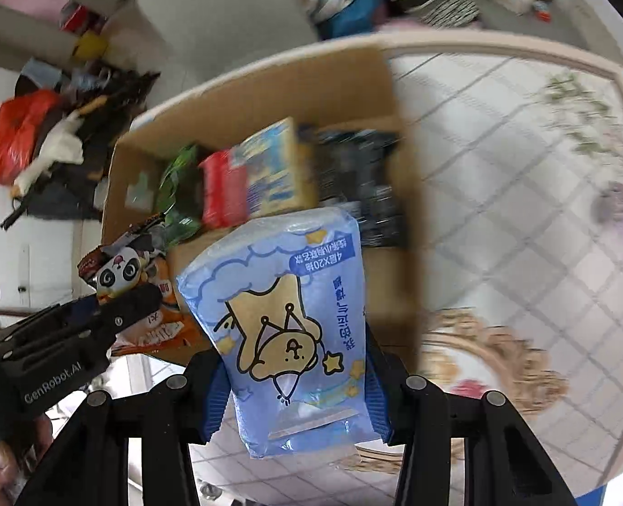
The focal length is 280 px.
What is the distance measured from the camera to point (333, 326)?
0.095 m

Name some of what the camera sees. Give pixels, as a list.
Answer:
- smooth shiny plastic-film tissue pack [288,325]

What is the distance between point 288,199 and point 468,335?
0.235 m

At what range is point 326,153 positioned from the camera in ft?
0.929

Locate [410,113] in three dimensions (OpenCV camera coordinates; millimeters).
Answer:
(117, -161, 282)

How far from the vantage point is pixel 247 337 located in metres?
0.091

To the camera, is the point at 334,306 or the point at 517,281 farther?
the point at 517,281

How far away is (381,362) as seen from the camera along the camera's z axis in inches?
3.60

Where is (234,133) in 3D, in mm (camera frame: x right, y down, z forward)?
(-96, -151, 321)

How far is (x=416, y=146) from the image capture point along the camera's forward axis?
0.919 feet

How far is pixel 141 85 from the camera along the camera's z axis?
1.375 m

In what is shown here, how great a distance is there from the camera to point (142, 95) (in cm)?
145.2

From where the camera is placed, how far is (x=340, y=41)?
0.307 meters

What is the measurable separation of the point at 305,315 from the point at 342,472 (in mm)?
339

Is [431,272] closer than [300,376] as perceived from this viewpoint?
No

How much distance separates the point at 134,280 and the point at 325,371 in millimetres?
160

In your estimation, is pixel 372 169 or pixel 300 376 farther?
pixel 372 169

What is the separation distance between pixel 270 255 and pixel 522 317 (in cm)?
29.4
